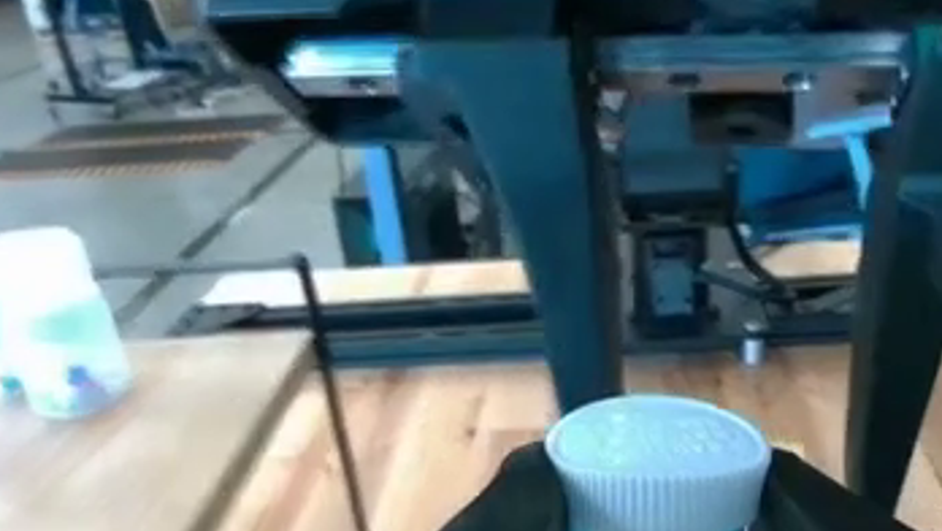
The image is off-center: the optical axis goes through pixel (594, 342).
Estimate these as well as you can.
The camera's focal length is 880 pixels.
Query: Where in 3D space is the bottle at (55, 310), relative to the camera? Use the camera axes x right, y down, z forward and give the answer in cm.
Result: (-19.2, -1.1, 31.1)
